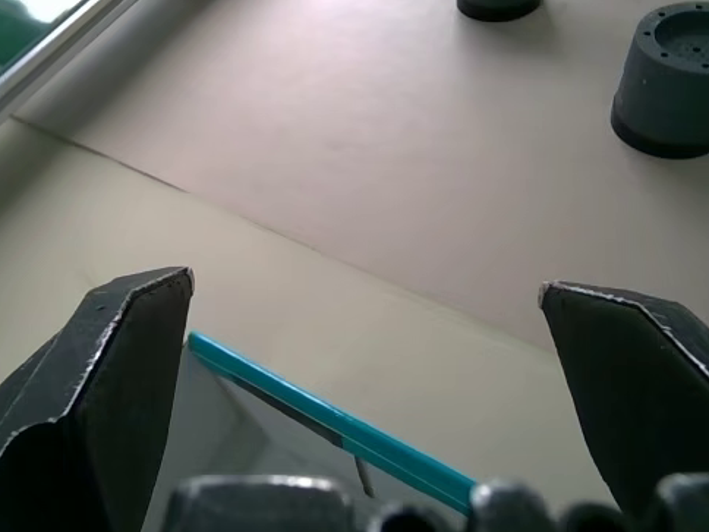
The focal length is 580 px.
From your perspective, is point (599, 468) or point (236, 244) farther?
point (236, 244)

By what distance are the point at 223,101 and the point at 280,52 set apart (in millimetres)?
64

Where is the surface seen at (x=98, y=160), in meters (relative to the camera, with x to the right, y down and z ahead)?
(-0.170, -0.070, 0.375)

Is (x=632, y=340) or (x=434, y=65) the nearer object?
(x=632, y=340)

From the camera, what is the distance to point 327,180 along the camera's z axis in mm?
335

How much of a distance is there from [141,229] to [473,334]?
196 mm

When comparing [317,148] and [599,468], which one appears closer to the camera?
[599,468]

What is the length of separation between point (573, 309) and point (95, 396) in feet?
0.233

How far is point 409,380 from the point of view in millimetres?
246

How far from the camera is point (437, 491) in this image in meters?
0.168

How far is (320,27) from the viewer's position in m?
0.440

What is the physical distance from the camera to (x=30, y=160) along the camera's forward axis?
14.98 inches

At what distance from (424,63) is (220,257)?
0.197m

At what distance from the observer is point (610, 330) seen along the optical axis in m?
0.083

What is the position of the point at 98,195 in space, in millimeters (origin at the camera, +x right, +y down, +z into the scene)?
(-159, -44, 352)

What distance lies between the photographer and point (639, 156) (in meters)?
0.315

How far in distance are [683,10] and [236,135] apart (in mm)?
256

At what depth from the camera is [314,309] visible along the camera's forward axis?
0.916ft

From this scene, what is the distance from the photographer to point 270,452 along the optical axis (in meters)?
0.229

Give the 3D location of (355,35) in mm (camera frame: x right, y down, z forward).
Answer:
(0, -170, 427)

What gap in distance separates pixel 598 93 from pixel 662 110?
0.058m
